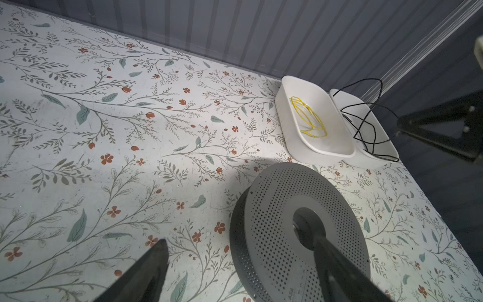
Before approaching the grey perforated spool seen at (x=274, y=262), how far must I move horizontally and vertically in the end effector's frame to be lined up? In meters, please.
right by 0.040, down by 0.110
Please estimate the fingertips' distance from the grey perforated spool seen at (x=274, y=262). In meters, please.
0.132
